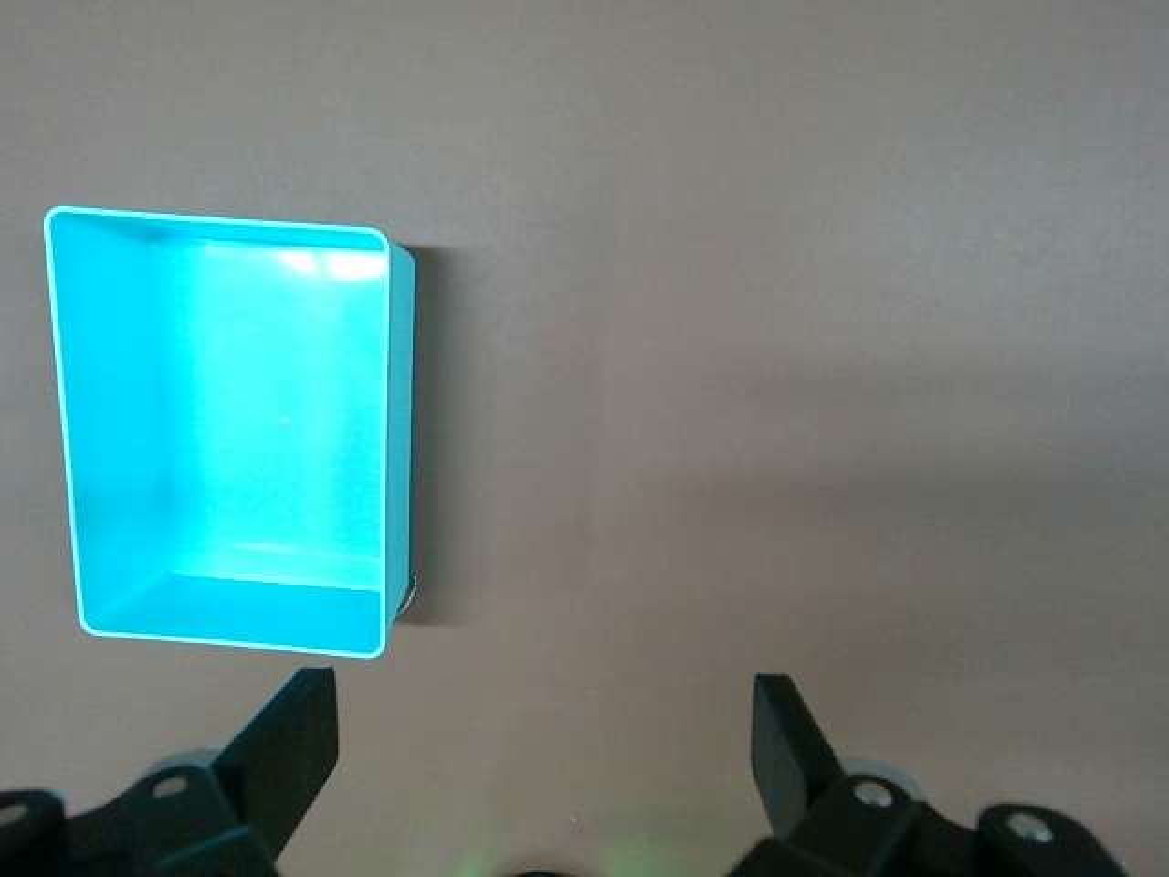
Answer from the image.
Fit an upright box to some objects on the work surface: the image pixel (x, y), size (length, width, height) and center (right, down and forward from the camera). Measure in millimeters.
blue plastic bin: [236, 395], [321, 244, 100], [-259, -4, 564] mm

